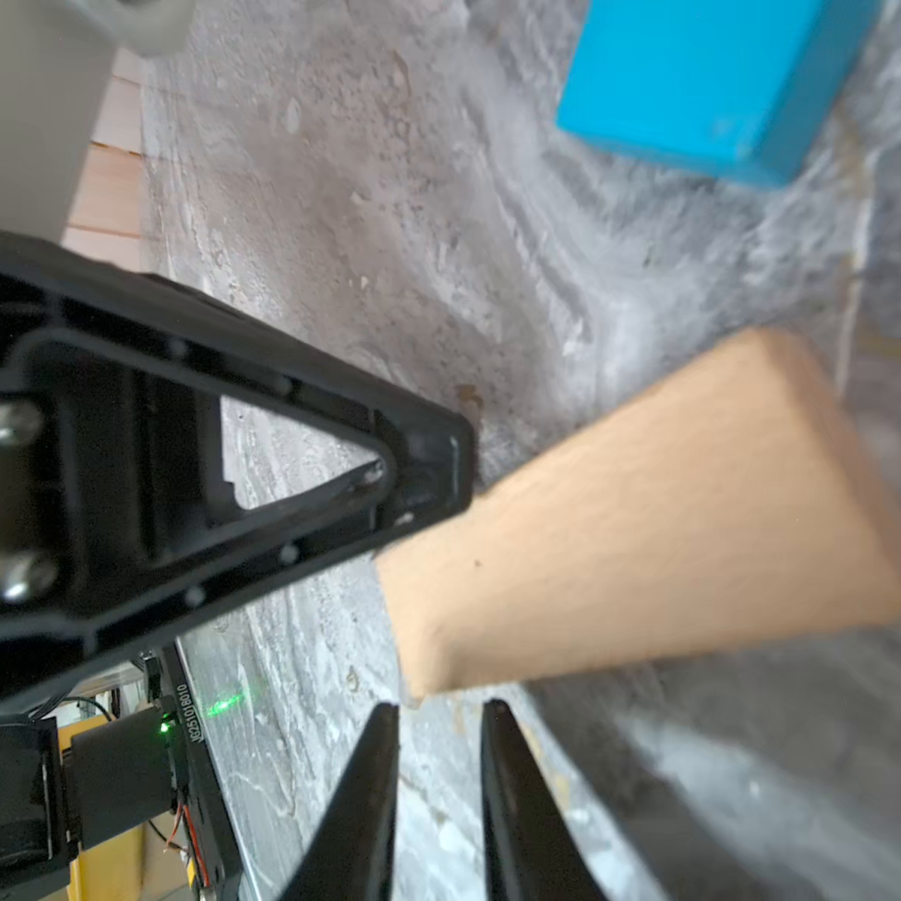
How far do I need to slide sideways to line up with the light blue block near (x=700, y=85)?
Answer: right by 2.8 cm
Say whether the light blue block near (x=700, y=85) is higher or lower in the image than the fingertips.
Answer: higher
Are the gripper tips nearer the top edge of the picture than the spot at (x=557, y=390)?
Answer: no
